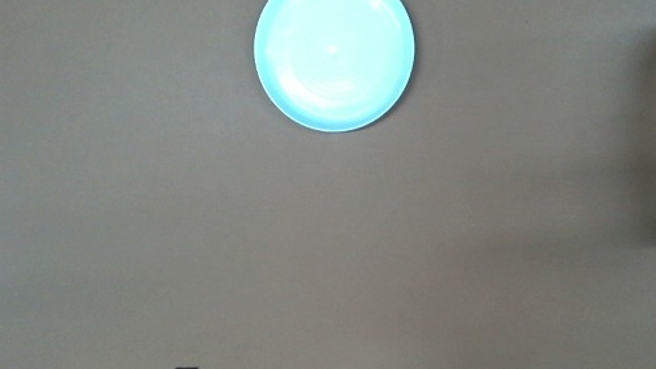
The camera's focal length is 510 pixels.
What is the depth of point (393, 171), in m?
0.619
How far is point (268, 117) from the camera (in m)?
0.620
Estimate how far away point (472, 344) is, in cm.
64.9
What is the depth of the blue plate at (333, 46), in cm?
58.6
